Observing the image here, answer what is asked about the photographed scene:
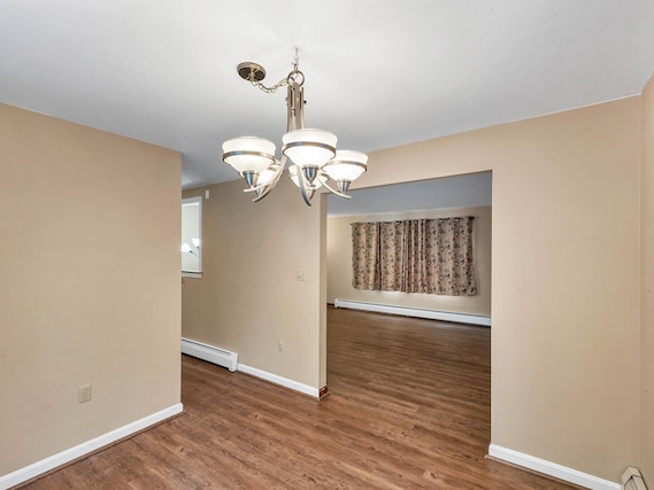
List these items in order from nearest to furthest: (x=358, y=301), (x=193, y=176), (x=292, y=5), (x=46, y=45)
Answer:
1. (x=292, y=5)
2. (x=46, y=45)
3. (x=193, y=176)
4. (x=358, y=301)

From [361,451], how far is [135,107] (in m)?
2.72

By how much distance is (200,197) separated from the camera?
416 centimetres

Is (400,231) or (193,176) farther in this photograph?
(400,231)

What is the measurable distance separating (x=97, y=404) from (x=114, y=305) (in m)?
0.70

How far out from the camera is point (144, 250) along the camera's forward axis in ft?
8.59

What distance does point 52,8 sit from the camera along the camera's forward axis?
1170mm

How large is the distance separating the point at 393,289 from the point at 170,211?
5405 mm

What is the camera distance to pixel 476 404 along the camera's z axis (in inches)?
114

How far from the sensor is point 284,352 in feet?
10.9

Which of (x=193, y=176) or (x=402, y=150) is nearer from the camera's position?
(x=402, y=150)

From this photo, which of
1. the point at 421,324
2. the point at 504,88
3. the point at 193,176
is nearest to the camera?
the point at 504,88

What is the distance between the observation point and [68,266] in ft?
7.30

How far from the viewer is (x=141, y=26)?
1252mm

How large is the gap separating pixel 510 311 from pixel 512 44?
1.58 m

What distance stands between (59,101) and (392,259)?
621cm

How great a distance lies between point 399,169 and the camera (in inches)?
102

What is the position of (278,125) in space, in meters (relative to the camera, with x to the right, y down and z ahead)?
(-0.33, -0.83, 2.21)

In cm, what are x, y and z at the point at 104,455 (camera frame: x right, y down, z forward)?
(-155, 147, 227)

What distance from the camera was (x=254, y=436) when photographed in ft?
8.03

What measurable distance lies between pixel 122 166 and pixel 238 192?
1338mm

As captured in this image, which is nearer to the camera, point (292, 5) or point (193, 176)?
point (292, 5)

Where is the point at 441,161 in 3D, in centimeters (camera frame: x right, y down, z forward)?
(87, -63, 237)
